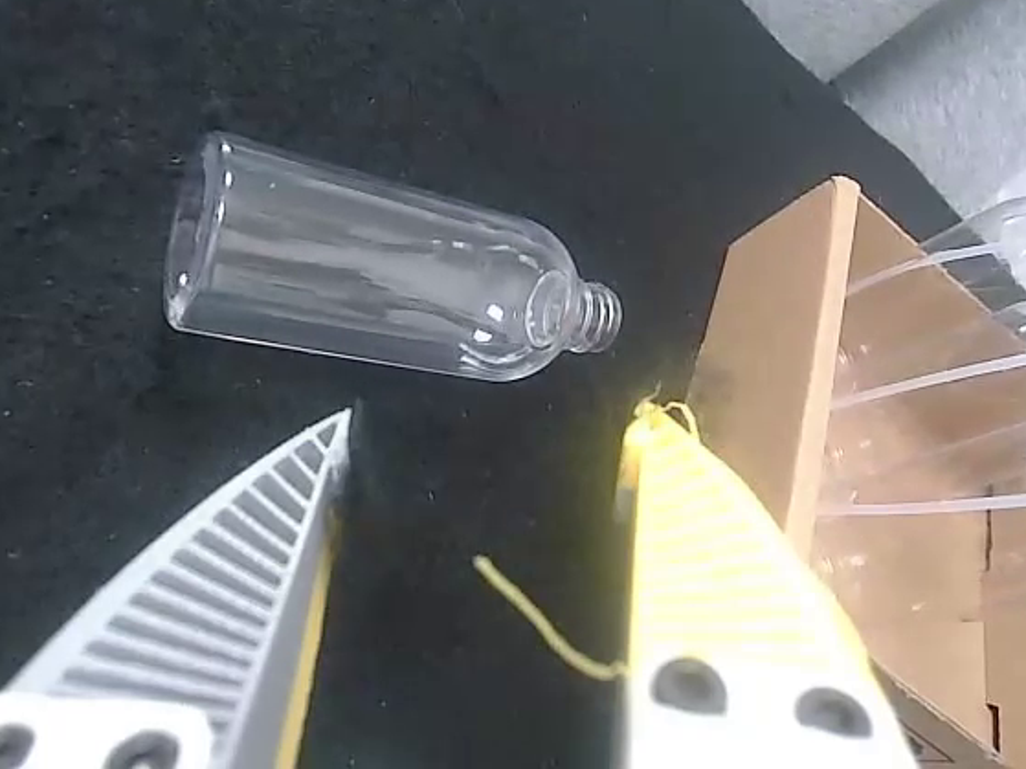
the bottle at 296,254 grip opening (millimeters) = 40
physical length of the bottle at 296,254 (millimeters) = 111
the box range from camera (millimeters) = 280
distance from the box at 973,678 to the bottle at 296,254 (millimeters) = 270
